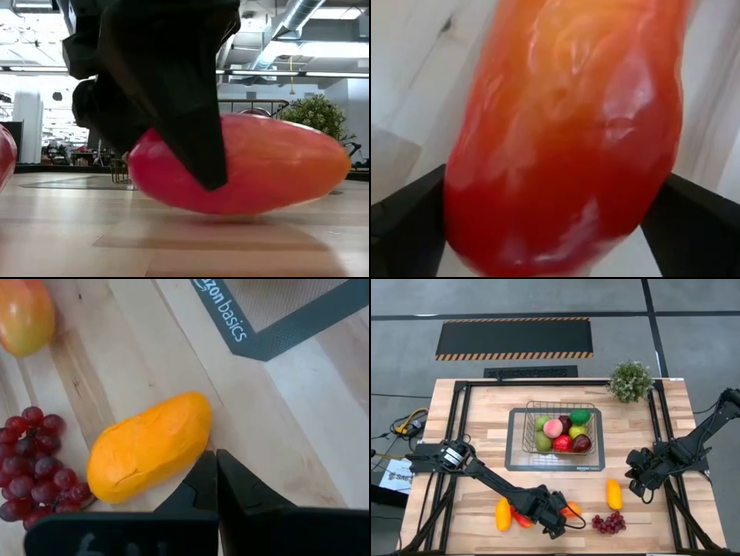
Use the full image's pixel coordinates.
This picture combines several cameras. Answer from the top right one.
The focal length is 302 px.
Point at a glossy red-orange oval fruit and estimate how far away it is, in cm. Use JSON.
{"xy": [565, 94], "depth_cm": 6.8}
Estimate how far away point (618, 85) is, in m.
0.068
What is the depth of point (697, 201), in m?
0.073
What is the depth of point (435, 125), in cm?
11.8
